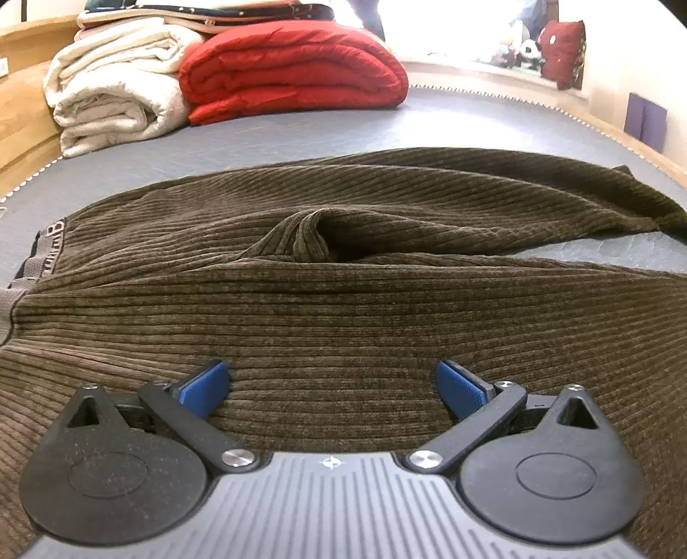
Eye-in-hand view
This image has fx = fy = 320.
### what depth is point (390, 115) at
about 63 centimeters

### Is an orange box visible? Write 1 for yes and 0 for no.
0

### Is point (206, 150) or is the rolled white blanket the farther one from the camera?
the rolled white blanket

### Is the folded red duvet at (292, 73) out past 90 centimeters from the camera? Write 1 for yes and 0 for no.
0

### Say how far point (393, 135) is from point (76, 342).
about 53 centimeters

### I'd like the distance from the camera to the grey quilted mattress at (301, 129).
about 56 centimeters

